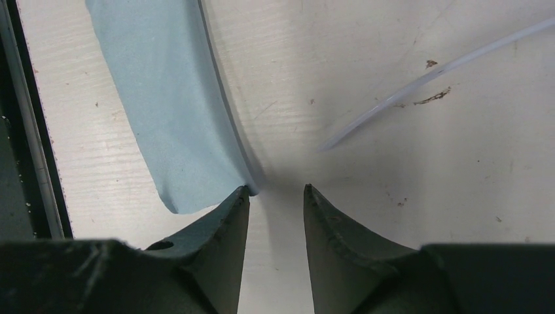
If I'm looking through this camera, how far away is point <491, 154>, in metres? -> 0.137 metres, roughly.
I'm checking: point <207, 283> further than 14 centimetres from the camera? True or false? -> False.
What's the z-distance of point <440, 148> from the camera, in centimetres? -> It's 14.1 centimetres away.
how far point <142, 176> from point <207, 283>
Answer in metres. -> Just about 0.135 metres.
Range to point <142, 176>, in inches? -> 6.9 inches, roughly.
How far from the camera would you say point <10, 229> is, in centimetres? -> About 20.8 centimetres.
